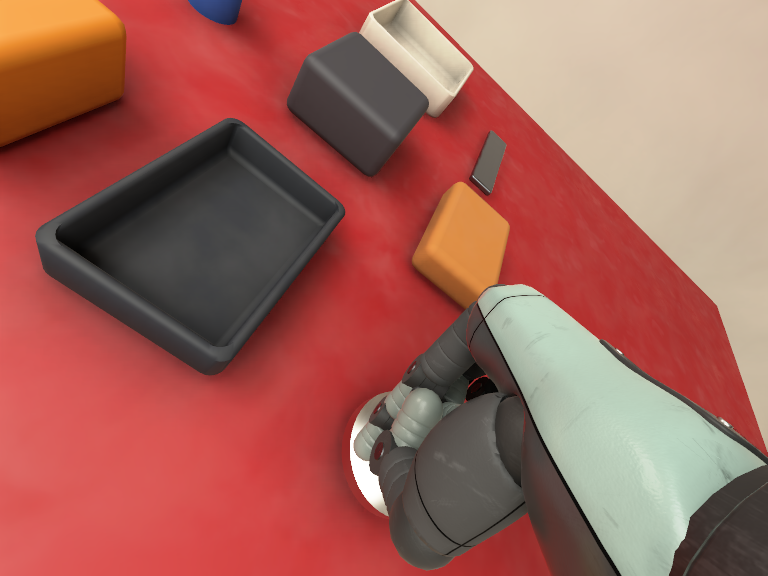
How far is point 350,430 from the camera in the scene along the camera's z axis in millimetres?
183

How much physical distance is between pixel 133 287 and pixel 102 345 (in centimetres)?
2.8

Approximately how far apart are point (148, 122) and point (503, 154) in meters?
0.390

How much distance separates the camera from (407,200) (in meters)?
0.331

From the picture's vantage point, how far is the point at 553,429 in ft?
0.253

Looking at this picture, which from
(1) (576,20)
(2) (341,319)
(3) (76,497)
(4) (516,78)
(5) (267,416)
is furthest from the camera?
(4) (516,78)

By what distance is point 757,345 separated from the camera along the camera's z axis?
36.66 inches

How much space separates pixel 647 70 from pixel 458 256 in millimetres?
653

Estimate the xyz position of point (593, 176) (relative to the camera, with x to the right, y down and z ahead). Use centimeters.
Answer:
(44.8, -23.9, 80.1)

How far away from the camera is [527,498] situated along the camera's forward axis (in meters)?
0.080

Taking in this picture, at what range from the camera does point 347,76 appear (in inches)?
10.77

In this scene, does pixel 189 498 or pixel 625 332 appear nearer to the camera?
pixel 189 498

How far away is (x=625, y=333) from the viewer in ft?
1.481

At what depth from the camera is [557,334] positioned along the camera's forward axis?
10.1 cm

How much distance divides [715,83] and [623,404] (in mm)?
846

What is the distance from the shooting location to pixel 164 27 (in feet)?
0.871

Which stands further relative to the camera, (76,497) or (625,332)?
(625,332)

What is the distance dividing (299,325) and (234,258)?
0.052m

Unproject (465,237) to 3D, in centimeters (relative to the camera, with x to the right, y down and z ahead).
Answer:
(6.5, -4.1, 30.0)

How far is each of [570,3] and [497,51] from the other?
13.1 cm

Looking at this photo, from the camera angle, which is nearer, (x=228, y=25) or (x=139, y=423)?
(x=139, y=423)

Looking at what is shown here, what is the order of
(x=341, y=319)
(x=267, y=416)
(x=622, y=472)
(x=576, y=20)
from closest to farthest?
(x=622, y=472) → (x=267, y=416) → (x=341, y=319) → (x=576, y=20)

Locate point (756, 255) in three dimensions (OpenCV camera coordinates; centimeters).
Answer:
(78.8, -6.9, 79.3)
